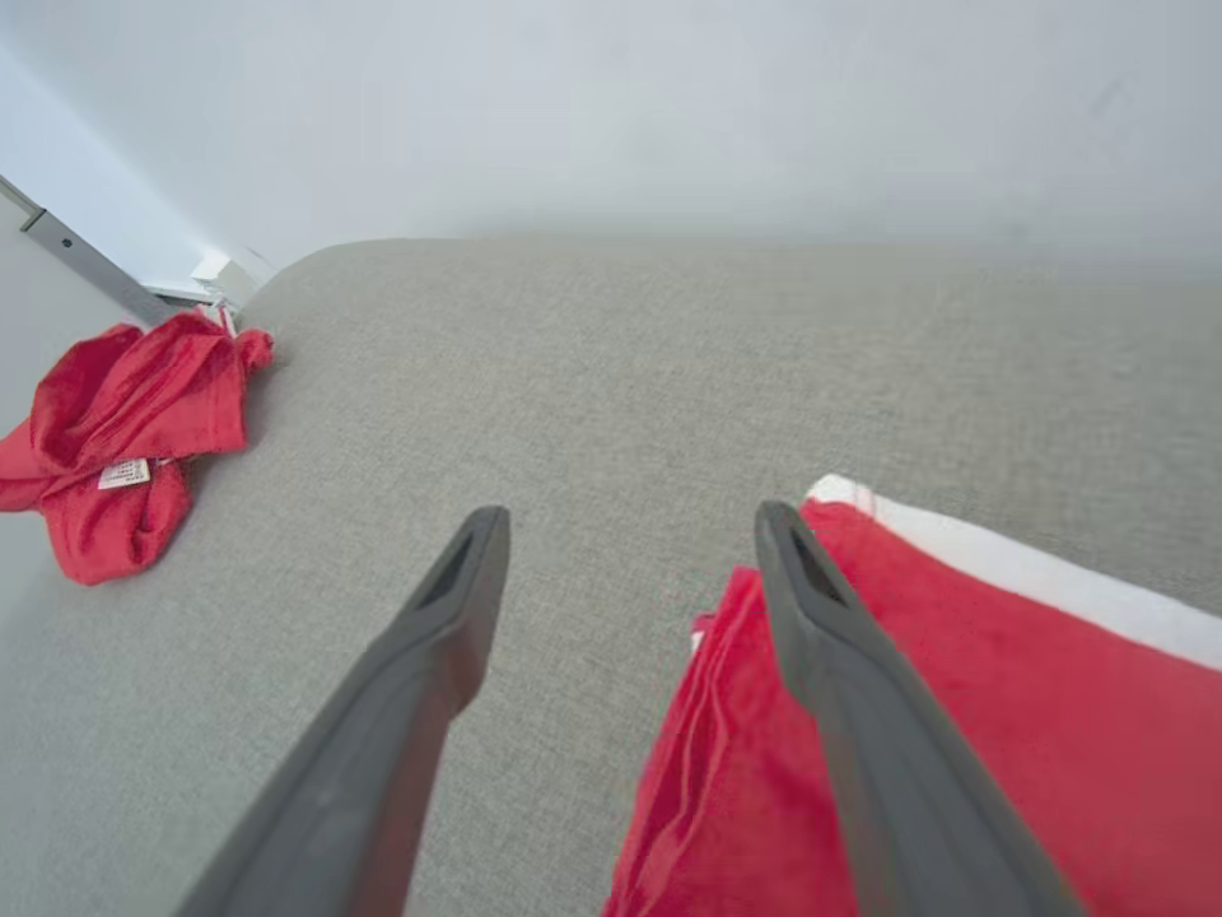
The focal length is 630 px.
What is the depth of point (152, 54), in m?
0.629
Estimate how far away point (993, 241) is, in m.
0.400
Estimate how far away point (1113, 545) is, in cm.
18.9
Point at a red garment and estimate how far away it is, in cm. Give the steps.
Pixel: (139, 396)
Edge pixels: (49, 530), (211, 323)
Size in pixels = √((211 − 49)² + (530 − 323)²) = 263 px
Physical size ≈ 15.1 cm
Depth = focal length × physical size / size in pixels = 630 × 15.1 / 263 = 36.2 cm
